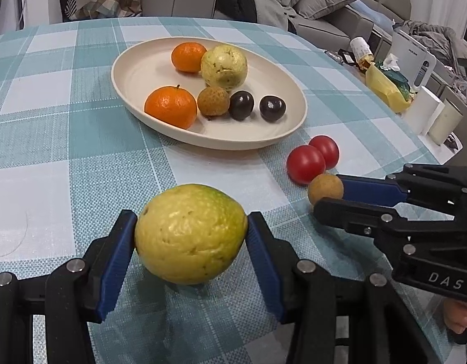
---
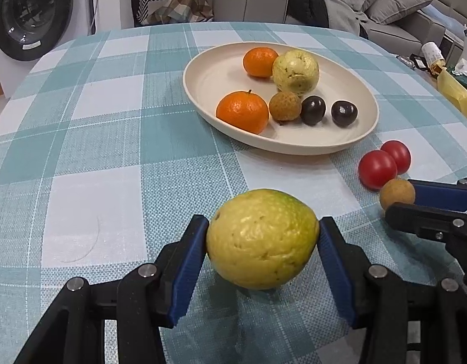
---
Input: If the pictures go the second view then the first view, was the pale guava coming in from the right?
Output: yes
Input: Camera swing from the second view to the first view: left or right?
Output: right
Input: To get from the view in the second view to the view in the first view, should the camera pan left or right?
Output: right
